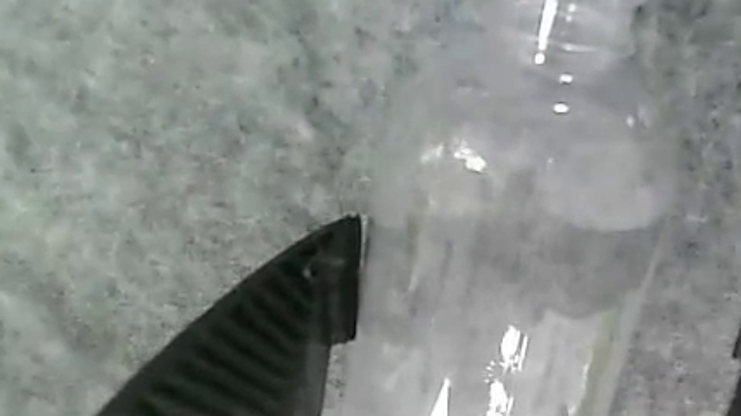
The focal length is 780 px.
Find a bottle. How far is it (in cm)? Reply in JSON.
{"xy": [524, 182], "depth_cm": 12.6}
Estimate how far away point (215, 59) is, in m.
0.130
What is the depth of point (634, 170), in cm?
12.7
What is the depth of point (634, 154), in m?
0.127
